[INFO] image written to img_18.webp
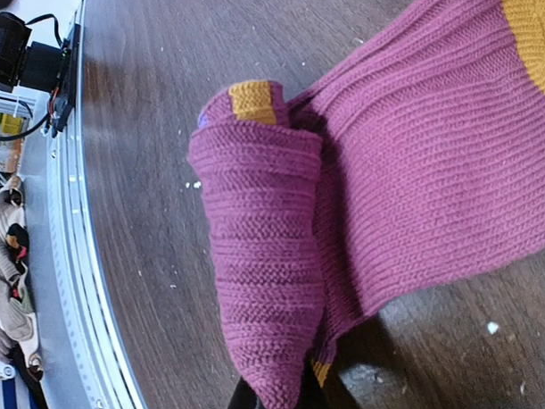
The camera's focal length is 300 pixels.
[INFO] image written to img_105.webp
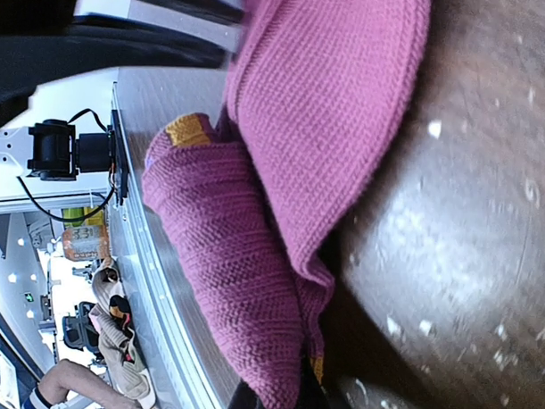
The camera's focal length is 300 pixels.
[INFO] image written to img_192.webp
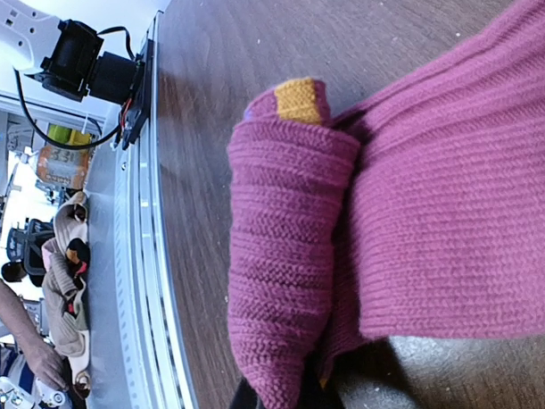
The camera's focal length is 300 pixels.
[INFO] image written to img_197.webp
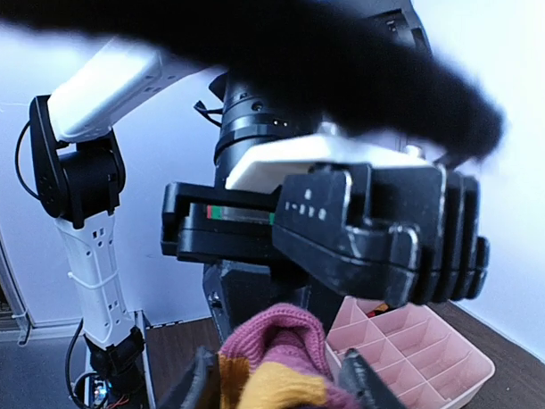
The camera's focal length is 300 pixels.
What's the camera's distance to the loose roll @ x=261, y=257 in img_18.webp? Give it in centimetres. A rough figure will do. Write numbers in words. Seven centimetres.
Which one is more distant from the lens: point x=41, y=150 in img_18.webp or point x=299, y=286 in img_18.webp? Point x=41, y=150 in img_18.webp.
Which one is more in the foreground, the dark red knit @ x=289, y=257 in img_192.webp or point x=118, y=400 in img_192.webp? The dark red knit @ x=289, y=257 in img_192.webp.
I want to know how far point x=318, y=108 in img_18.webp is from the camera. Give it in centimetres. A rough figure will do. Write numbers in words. Nine centimetres.
